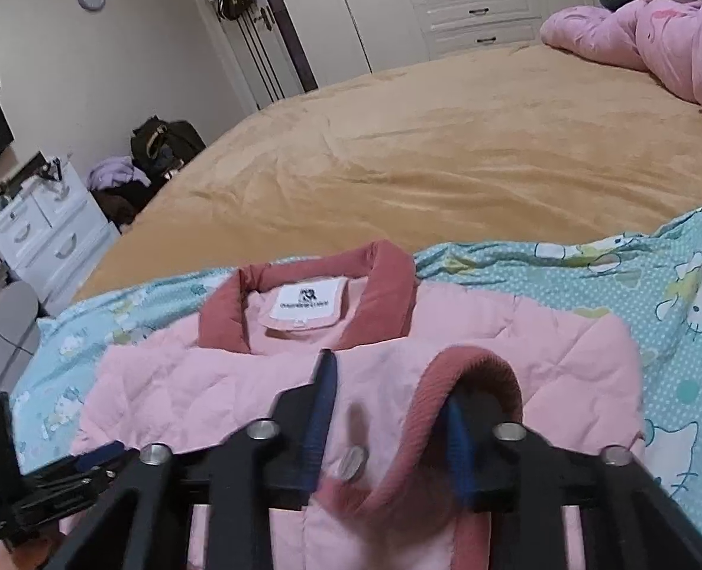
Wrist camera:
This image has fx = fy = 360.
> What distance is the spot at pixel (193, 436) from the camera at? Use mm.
223mm from the camera.
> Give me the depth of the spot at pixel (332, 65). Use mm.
It's roughly 2147mm from the lens.
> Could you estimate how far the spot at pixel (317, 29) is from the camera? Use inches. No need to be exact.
78in from the camera.
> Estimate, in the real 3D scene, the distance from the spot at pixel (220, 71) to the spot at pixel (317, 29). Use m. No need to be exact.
It comes to 1.23m.
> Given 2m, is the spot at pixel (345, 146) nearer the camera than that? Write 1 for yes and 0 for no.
1
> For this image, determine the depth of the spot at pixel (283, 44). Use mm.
The spot at pixel (283, 44) sits about 2251mm away.
